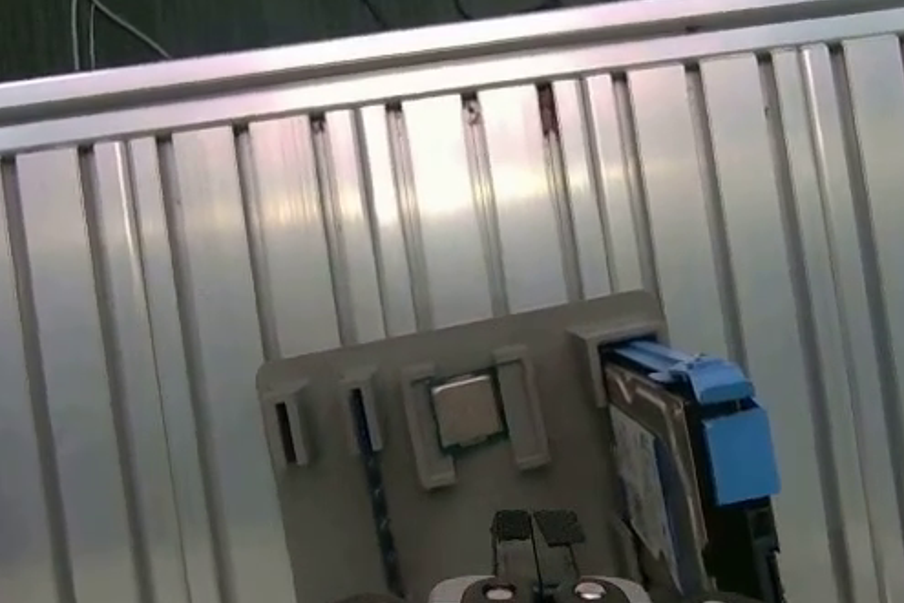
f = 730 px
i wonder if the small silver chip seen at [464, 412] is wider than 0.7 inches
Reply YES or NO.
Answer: YES
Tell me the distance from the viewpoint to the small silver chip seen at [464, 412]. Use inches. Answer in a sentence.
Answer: The camera sees the small silver chip seen at [464, 412] at a depth of 14.1 inches.
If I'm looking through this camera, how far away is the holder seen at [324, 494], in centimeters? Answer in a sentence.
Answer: From the lens, the holder seen at [324, 494] is about 36.3 centimeters away.
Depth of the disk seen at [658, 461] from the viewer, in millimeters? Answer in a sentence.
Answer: Looking through the camera, the disk seen at [658, 461] is about 262 millimeters away.
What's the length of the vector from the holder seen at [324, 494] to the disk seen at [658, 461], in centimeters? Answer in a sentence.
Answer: Taking depth into account, the holder seen at [324, 494] and the disk seen at [658, 461] are 18.1 centimeters apart.
